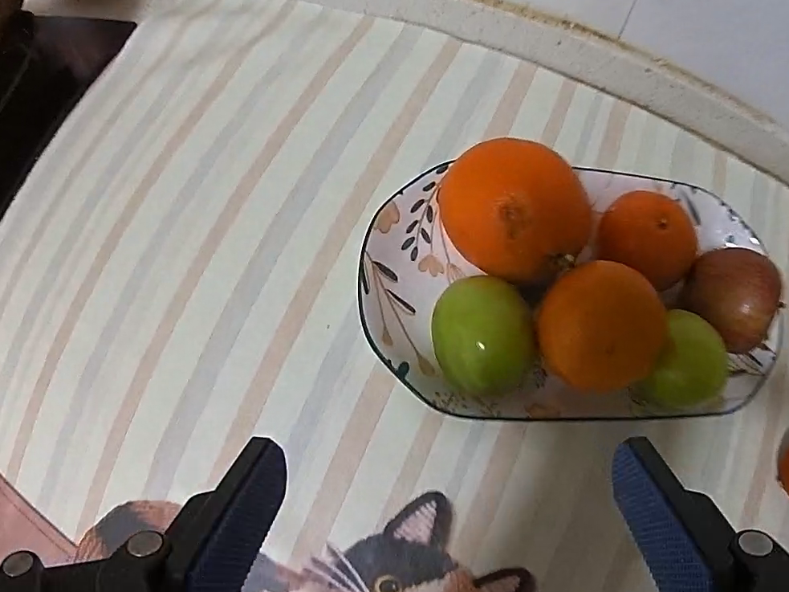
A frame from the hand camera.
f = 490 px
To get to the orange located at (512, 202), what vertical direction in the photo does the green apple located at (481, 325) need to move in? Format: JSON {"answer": "up"}
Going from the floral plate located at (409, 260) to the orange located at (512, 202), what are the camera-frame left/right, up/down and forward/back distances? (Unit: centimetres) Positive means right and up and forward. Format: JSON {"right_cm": 5.3, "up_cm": 2.3, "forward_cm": -5.8}
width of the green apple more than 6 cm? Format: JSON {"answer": false}
